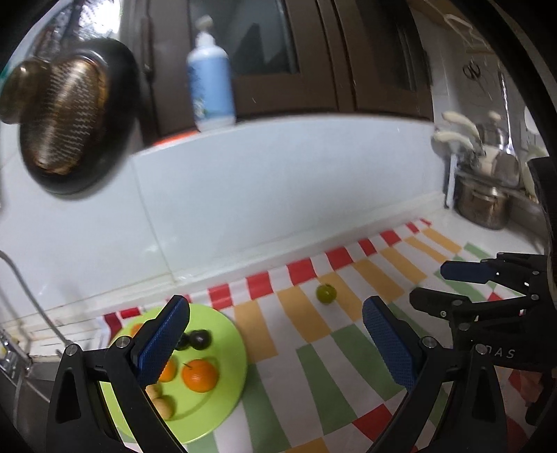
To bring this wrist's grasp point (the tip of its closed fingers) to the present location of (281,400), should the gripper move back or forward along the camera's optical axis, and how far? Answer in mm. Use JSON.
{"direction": "forward", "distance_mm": 42}

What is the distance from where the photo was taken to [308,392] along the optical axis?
0.177 m

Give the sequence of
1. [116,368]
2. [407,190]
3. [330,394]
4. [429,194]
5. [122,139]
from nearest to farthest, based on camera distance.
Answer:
1. [116,368]
2. [330,394]
3. [122,139]
4. [407,190]
5. [429,194]

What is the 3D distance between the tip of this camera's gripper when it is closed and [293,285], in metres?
0.211

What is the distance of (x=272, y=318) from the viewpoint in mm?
280

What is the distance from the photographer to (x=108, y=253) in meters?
0.253

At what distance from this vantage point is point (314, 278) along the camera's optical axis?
1.128 feet

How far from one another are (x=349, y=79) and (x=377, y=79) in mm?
88

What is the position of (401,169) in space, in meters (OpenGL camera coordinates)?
(0.275, 0.145, -0.392)

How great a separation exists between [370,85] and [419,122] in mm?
147

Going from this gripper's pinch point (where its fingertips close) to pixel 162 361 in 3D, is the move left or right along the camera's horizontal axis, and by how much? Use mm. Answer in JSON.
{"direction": "left", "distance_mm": 48}

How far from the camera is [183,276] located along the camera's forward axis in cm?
31.5

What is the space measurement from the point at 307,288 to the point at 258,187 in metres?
0.170

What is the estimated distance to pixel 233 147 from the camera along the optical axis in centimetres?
26.7

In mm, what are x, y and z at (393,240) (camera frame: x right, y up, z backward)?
(242, -8, -391)

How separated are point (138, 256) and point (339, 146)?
36.4cm

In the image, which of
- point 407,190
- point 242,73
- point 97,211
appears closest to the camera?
point 97,211

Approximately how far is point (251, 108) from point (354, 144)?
185 mm

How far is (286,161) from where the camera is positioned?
0.988 feet

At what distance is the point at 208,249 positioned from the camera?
314 mm

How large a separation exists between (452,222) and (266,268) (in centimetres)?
48.3

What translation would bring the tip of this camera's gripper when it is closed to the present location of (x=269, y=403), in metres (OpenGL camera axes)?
(-0.006, -0.136, -0.040)

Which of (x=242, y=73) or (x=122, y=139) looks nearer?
(x=122, y=139)

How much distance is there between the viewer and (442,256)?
0.319 metres

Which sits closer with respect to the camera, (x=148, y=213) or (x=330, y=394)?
(x=330, y=394)

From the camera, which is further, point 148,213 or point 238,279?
point 238,279

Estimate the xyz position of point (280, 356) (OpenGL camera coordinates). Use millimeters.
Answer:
(5, -141, -225)
